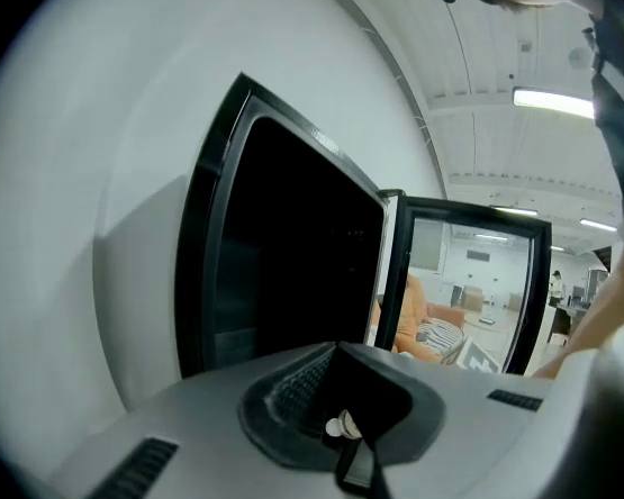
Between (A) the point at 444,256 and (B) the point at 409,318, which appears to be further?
(B) the point at 409,318

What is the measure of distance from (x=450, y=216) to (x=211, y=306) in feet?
1.441

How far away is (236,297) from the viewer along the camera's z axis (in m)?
0.460

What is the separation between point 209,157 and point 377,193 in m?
0.314

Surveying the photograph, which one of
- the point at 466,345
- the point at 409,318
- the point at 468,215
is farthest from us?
the point at 409,318

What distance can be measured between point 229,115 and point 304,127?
9.4 cm

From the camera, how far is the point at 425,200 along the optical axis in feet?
1.045

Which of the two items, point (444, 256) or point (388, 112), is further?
point (388, 112)

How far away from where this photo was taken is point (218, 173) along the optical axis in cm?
13.4

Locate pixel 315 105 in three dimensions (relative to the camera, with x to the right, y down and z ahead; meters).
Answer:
(-0.002, -0.629, 0.622)

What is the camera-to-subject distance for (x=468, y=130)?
1520mm

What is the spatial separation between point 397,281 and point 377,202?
0.177 m

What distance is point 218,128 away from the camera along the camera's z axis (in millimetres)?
128

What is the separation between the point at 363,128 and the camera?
875 mm

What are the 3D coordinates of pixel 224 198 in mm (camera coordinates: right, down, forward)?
(-77, -45, 141)

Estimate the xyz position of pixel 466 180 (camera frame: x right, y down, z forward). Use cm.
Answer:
(298.6, -144.2, 245.8)

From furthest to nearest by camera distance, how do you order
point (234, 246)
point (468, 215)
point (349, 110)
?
point (349, 110)
point (234, 246)
point (468, 215)

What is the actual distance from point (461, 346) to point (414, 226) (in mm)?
273

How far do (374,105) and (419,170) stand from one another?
1.190 m

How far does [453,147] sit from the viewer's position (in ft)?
6.411

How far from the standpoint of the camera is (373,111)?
3.085 ft

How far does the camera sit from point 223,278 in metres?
0.432

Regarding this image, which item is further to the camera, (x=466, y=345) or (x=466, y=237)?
(x=466, y=237)
